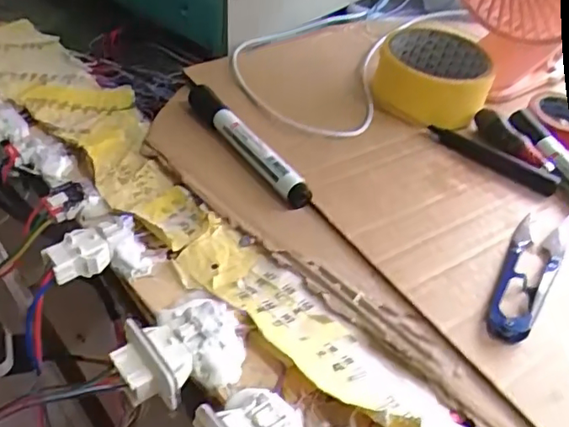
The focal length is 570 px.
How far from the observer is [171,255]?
32.8cm

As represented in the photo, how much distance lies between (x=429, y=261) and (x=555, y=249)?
82 mm

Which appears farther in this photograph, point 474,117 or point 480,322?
point 474,117

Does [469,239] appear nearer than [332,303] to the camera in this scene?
No

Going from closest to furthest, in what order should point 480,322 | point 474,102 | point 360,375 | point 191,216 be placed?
point 360,375 < point 480,322 < point 191,216 < point 474,102

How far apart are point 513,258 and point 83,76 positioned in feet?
1.12

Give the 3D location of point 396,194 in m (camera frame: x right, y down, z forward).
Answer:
(0.074, -0.013, 0.376)

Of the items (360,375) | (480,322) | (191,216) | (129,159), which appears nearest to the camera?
(360,375)

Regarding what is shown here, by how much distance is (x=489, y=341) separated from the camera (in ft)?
0.98

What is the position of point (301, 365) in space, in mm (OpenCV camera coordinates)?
(8, 74, 277)

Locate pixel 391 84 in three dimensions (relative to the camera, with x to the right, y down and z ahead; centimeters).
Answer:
(8.3, -10.0, 44.4)

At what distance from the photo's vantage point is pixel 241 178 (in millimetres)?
366

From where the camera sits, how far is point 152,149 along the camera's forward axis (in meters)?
0.38

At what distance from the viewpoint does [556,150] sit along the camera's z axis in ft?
1.38

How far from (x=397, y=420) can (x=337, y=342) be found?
55 millimetres

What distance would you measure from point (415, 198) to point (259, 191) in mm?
103

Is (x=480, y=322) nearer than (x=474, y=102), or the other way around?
(x=480, y=322)

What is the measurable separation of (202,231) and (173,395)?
10.6 centimetres

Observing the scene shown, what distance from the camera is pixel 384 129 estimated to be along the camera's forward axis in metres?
0.44

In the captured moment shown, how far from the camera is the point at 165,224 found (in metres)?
0.34

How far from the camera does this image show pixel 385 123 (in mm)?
449

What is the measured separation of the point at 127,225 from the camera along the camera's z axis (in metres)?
0.32

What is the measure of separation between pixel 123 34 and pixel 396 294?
0.39 metres
